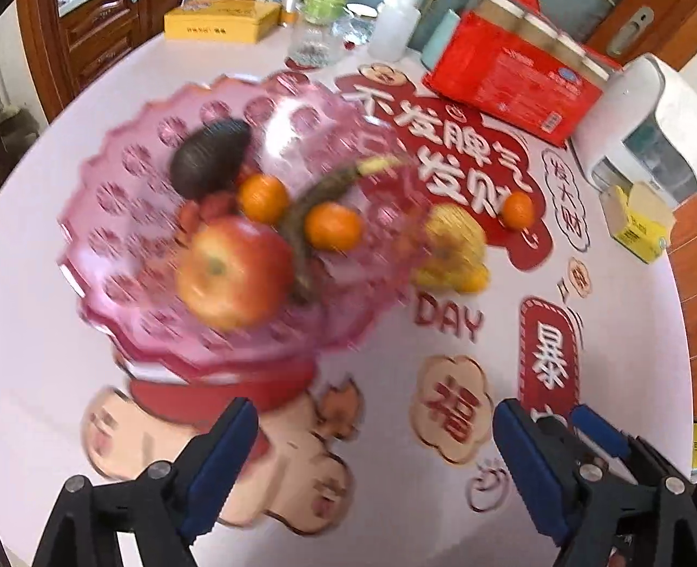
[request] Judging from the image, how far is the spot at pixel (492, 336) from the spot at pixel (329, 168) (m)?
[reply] approx 0.217 meters
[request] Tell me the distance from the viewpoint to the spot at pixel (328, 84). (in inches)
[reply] Estimated at 15.7 inches.
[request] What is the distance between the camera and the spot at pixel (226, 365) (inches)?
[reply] 6.4 inches.
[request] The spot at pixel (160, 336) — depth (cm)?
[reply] 16.7 centimeters or so.
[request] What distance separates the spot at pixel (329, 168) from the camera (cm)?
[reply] I'd say 29.3 centimeters.
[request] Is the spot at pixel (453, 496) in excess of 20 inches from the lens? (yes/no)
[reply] no
